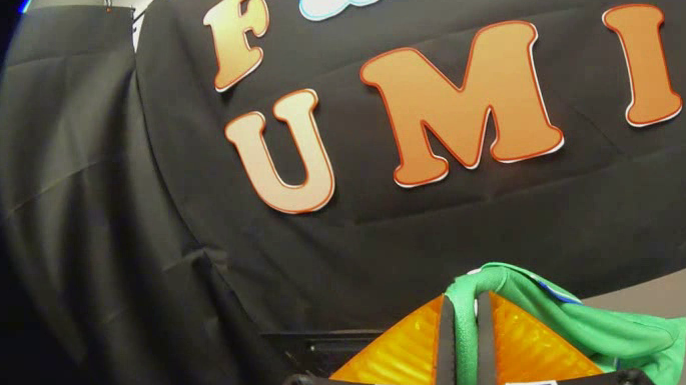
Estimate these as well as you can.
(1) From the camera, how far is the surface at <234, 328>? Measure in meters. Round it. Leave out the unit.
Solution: 0.97
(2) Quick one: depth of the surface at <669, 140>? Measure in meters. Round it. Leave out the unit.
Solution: 0.42
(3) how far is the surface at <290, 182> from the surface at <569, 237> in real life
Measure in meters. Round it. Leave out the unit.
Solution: 0.70
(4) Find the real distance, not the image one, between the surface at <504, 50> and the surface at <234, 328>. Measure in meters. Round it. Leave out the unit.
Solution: 1.21
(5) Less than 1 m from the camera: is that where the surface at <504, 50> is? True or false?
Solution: true
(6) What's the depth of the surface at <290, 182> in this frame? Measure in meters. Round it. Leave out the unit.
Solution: 0.85
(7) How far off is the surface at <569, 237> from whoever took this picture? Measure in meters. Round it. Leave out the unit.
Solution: 0.59
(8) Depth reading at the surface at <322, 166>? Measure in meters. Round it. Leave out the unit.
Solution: 0.78
